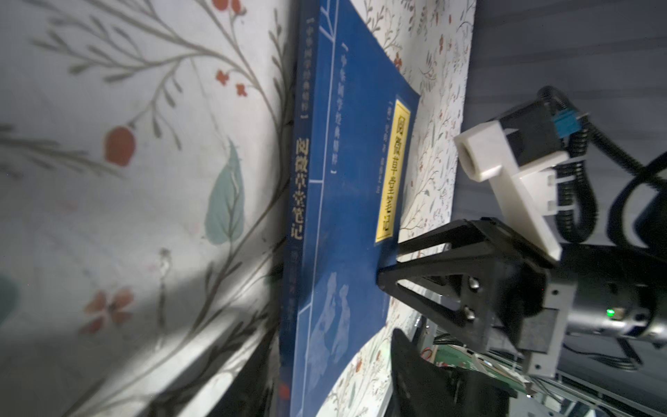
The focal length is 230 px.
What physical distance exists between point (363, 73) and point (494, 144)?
0.288 feet

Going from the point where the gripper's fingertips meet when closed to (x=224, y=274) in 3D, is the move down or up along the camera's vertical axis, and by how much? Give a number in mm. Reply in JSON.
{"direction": "up", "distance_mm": 29}

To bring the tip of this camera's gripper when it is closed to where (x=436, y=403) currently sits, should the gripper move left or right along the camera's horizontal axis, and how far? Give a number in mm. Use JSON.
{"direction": "right", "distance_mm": 27}

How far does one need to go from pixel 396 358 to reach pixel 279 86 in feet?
0.338

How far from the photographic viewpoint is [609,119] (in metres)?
0.364

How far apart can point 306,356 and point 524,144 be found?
15.5 cm

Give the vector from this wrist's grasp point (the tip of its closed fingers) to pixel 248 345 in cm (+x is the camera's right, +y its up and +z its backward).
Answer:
(-3.6, -0.4, -0.3)

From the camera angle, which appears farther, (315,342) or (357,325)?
(357,325)

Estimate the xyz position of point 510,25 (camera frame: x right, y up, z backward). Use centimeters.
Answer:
(29.1, 28.1, -38.4)

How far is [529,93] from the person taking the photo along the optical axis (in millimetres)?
403

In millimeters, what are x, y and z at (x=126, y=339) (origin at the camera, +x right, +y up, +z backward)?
(-55, -33, -62)

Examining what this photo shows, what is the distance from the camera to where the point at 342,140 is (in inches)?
4.09

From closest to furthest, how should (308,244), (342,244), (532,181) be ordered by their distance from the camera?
(308,244), (342,244), (532,181)

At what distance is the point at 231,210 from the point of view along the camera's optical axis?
81 mm

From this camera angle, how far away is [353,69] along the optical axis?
10.3 centimetres

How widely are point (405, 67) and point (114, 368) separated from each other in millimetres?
221

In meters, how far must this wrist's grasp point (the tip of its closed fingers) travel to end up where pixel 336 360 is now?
0.054

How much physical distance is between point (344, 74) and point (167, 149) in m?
0.071

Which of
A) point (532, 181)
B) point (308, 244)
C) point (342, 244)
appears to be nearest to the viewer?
point (308, 244)

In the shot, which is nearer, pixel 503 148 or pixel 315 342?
pixel 315 342

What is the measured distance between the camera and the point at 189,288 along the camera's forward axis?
0.073 metres

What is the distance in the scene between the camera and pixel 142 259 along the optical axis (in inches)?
2.43

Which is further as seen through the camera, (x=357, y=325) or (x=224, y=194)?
(x=357, y=325)

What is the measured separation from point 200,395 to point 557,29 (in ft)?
1.880

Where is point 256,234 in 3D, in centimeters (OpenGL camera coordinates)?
(-3.0, -1.0, -9.2)

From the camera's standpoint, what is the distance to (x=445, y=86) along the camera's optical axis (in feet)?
0.993

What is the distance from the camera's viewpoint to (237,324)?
92mm
